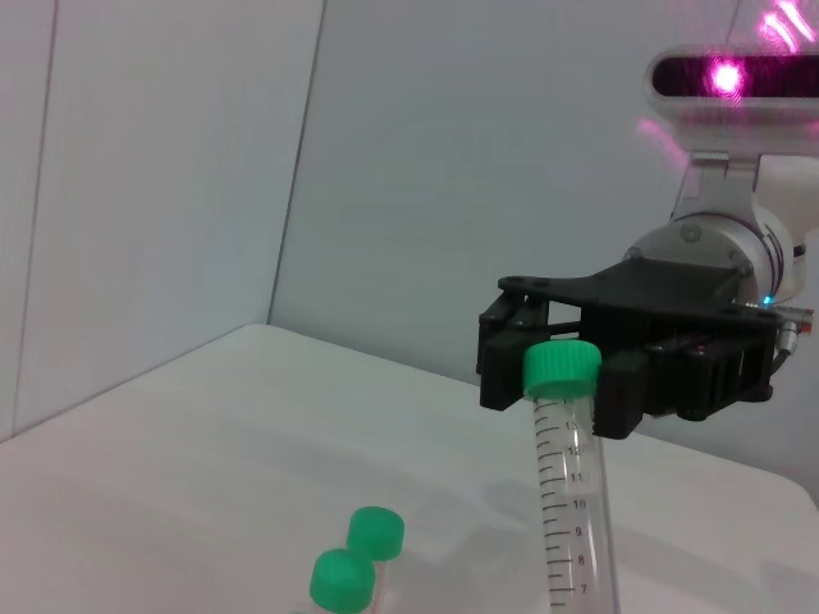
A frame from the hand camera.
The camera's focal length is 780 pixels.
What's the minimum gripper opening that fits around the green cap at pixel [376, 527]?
~2.0 cm
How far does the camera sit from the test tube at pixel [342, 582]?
~24.5 cm
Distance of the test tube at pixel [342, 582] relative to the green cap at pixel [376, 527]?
~3.4 cm
